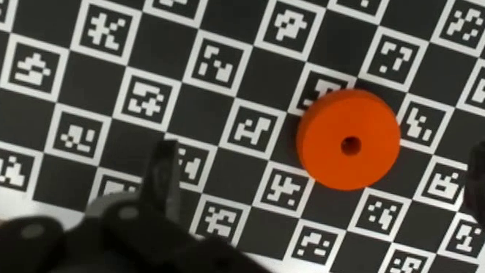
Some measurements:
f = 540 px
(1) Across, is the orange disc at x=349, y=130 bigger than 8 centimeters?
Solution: no
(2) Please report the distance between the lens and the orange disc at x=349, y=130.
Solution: 19 centimeters
